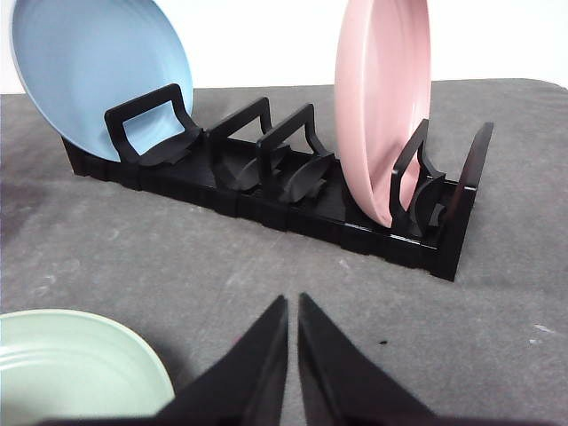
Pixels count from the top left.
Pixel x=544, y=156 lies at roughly 453 millimetres from the camera.
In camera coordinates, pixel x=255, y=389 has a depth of 74 millimetres.
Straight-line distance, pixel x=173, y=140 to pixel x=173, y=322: 251 millimetres.
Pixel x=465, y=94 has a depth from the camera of 630 millimetres.
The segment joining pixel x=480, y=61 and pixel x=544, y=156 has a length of 287 millimetres.
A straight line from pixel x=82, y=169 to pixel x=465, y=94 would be 550 millimetres long.
